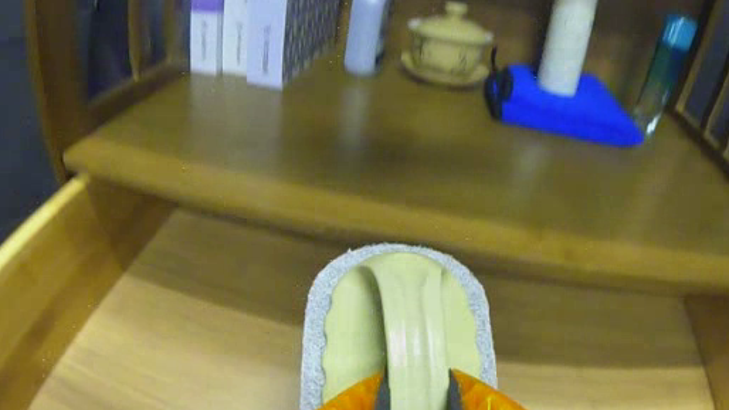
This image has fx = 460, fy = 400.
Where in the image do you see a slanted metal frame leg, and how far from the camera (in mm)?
Not in the image.
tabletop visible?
Yes.
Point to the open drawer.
(x=122, y=331)
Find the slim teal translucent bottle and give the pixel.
(x=664, y=65)
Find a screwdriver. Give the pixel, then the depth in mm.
Not in this picture.
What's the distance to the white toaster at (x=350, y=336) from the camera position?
White toaster not visible.
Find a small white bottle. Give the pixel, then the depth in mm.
(x=368, y=19), 389 millimetres
